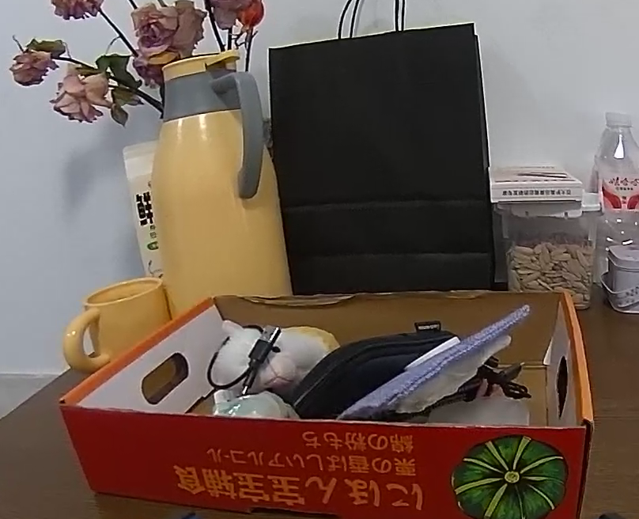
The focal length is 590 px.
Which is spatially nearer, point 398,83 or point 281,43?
point 398,83

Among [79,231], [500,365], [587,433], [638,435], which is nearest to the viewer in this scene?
[587,433]

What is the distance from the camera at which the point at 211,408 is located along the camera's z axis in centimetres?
47.8

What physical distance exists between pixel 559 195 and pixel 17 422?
0.593m

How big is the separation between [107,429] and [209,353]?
0.616ft

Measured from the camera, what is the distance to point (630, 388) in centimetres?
41.7

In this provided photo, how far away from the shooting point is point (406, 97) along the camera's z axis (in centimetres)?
64.4

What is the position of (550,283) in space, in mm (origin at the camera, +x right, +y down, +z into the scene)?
(253, 21, 617)

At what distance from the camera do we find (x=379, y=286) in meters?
0.696

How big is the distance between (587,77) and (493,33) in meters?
0.130

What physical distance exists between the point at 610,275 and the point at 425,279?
0.216 metres

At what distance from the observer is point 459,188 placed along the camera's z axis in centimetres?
64.0

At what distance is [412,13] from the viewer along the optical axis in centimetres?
72.2

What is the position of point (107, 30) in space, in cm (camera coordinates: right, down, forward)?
(-34.7, -38.3, 86.6)

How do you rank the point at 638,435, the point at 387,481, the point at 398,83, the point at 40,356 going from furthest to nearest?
the point at 40,356 > the point at 398,83 > the point at 638,435 > the point at 387,481

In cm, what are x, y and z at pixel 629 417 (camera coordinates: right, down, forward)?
(22.5, 10.9, 37.5)

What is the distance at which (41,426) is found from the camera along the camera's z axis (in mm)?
496

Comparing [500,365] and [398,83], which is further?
[398,83]

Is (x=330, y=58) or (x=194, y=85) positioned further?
(x=330, y=58)

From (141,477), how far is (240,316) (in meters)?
0.226

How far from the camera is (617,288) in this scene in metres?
0.589

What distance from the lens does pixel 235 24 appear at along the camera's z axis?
628mm

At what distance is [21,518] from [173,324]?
0.681 ft
